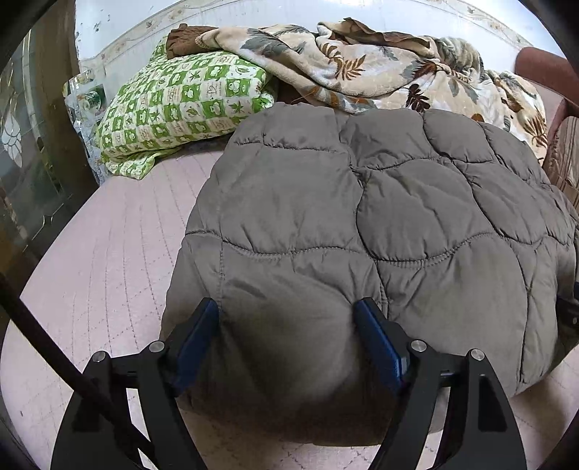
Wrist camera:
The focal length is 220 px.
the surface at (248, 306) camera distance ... 11.0 centimeters
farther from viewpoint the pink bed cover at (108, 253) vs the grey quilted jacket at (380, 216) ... the pink bed cover
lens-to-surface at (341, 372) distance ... 8.9 centimeters
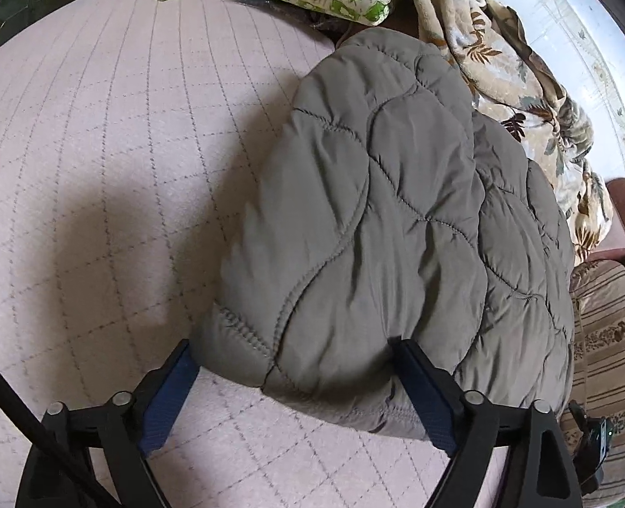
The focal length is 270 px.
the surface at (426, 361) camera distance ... 8.7 centimeters
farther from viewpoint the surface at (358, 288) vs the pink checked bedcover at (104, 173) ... the pink checked bedcover at (104, 173)
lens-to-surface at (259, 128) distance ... 20.8 centimeters
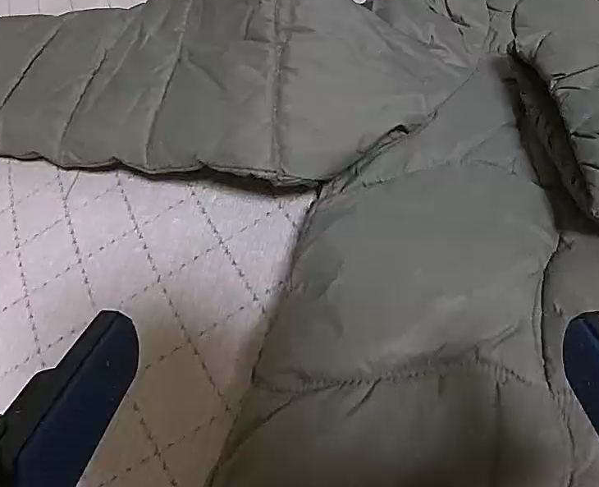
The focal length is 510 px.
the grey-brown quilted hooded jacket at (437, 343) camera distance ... 16.9 centimeters
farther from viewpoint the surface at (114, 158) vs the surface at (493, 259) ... the surface at (114, 158)
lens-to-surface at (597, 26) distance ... 27.2 centimeters
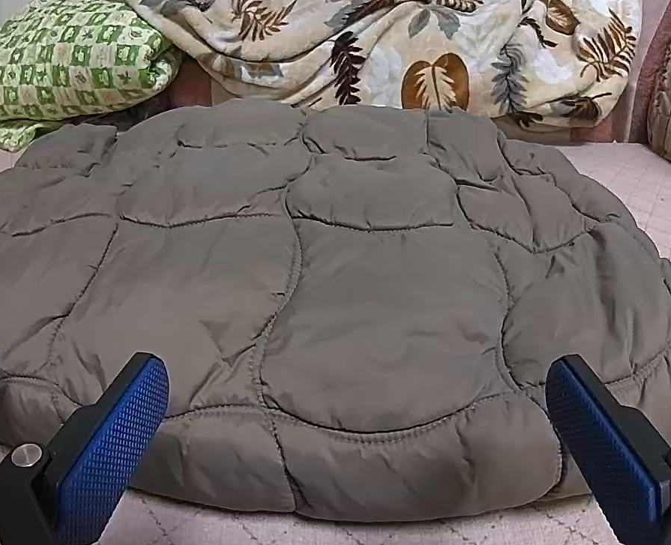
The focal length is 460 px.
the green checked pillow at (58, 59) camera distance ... 64.1 centimeters
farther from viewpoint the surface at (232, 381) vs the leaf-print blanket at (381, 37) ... the leaf-print blanket at (381, 37)
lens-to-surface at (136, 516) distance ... 18.9 centimeters
